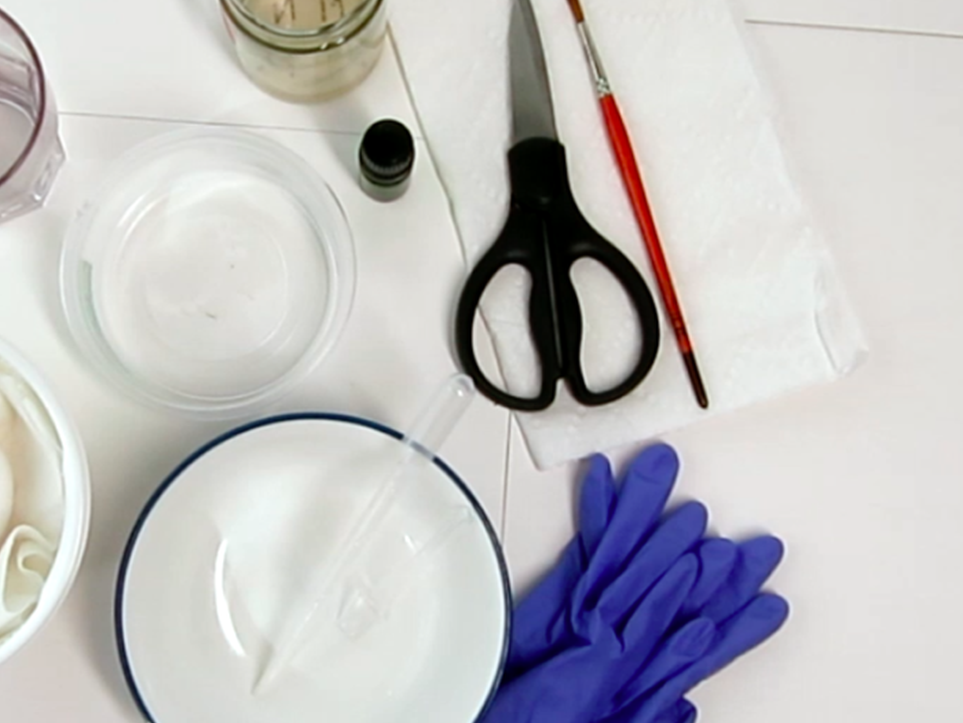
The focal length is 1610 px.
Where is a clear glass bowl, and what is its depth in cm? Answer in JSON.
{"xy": [208, 274], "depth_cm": 72.8}
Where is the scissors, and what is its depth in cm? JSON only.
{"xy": [547, 241], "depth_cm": 70.4}
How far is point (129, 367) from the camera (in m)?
0.716
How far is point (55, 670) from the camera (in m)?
0.711
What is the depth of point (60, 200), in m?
0.729
